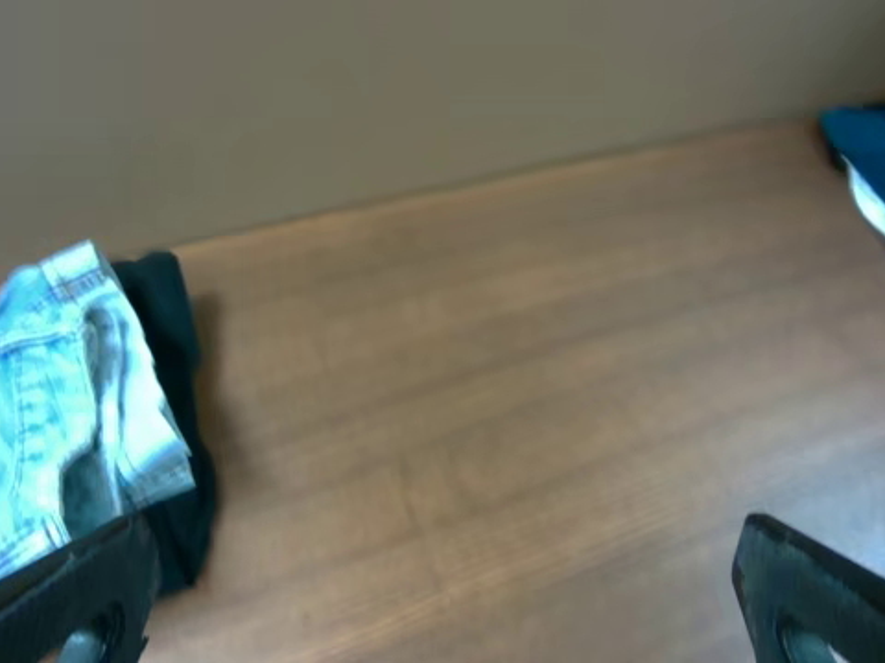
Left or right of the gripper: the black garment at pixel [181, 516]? left
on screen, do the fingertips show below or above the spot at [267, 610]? The fingertips appear above the spot at [267, 610] in the photo.
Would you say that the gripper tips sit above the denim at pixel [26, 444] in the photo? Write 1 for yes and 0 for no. 0.
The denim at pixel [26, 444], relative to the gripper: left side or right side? left
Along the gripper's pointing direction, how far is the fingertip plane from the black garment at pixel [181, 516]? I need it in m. About 0.187 metres along the axis.
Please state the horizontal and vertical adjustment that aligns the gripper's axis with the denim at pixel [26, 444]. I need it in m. To line the gripper up with the denim at pixel [26, 444] in its own frame, it should move 0.223 metres to the left and 0.118 metres down.
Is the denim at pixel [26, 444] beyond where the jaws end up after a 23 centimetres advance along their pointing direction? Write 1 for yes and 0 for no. 0
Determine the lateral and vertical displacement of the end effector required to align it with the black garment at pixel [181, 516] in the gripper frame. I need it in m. Move 0.152 metres to the left and 0.170 metres down.
